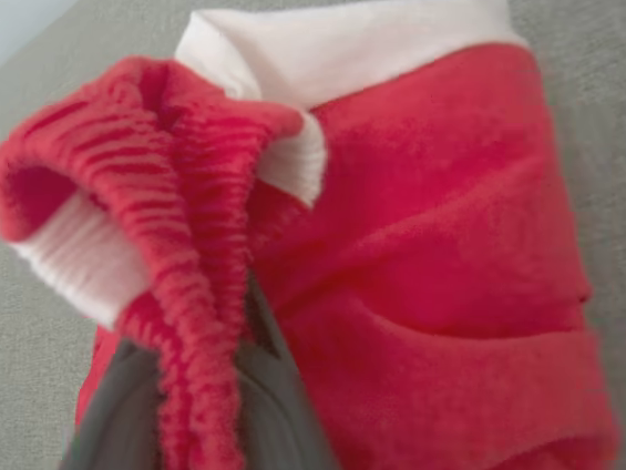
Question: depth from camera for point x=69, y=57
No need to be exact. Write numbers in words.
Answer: three hundred thirty-eight millimetres

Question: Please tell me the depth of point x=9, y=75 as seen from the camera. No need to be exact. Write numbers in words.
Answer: three hundred eighty-nine millimetres

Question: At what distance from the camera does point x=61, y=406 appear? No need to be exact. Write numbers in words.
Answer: two hundred forty millimetres

